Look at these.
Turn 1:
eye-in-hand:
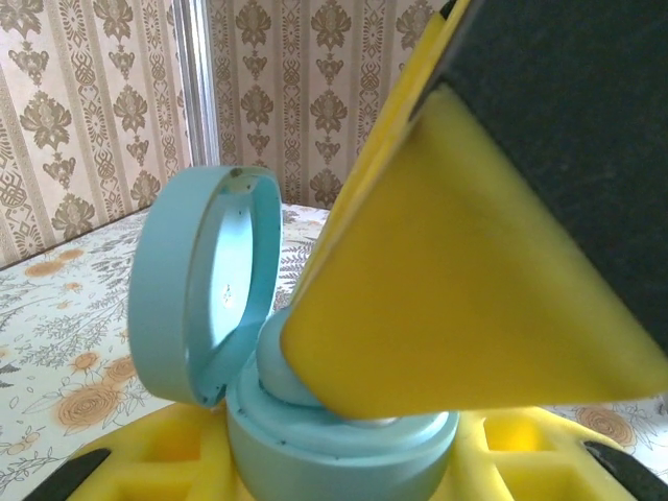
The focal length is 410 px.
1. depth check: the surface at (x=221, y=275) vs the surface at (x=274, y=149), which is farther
The surface at (x=274, y=149).
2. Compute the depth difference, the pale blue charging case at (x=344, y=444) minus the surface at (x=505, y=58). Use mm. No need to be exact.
22 mm.
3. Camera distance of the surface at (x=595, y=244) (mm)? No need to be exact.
32 mm.
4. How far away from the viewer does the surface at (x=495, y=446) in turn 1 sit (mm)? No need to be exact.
69 mm.
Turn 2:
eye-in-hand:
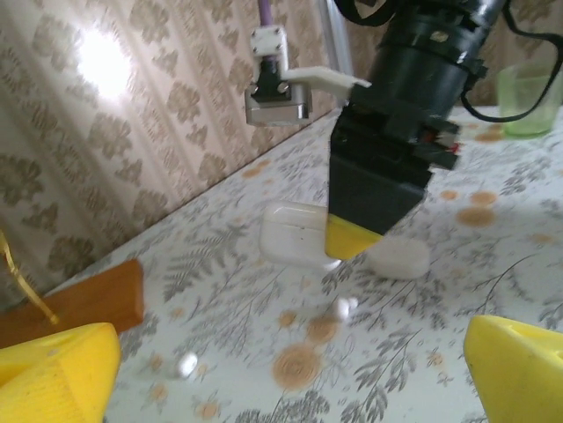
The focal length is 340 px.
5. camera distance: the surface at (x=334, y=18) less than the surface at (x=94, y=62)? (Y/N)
N.
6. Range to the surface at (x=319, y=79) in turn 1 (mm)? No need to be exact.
685 mm.
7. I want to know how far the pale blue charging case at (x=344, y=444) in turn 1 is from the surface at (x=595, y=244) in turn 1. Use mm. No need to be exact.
39 mm.
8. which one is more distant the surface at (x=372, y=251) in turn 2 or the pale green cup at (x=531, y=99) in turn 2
The pale green cup at (x=531, y=99) in turn 2.
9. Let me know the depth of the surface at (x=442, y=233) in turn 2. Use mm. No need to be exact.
379 mm.
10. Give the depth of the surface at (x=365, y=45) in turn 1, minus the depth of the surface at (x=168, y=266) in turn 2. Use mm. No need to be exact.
168 mm.
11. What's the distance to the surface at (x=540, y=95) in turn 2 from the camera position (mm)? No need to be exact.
450 mm.
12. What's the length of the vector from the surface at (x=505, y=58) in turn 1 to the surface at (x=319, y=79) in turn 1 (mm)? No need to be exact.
711 mm.
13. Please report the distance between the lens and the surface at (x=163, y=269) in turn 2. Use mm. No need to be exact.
469 mm.
